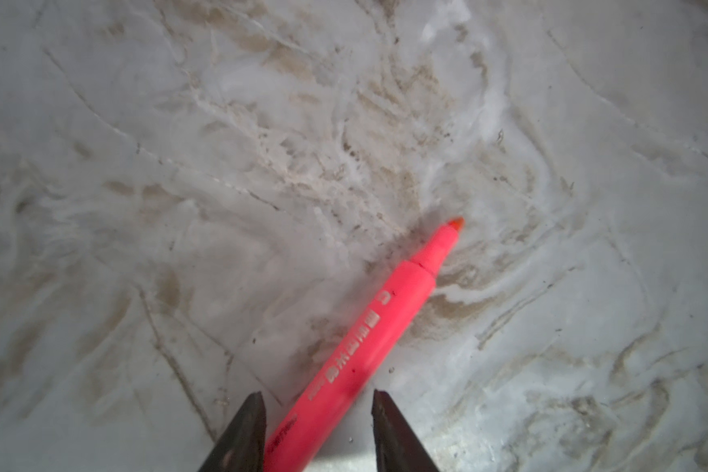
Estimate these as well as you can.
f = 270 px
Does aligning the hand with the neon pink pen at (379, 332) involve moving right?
Yes
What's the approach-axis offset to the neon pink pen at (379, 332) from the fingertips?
Roughly 10 mm
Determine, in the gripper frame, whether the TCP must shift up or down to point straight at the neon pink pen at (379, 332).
Up
